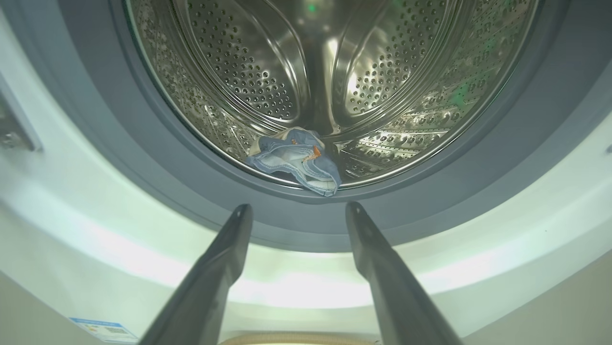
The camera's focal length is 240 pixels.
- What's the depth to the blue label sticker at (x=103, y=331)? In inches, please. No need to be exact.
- About 11 inches.
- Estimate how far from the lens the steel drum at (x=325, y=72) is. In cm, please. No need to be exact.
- Its depth is about 43 centimetres.
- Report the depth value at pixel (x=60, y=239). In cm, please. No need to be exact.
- About 16 centimetres.
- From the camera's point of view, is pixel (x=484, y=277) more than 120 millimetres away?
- Yep.
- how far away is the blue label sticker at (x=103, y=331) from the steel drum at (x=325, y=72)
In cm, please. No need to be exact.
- approx 51 centimetres
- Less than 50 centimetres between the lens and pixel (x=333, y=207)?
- Yep.
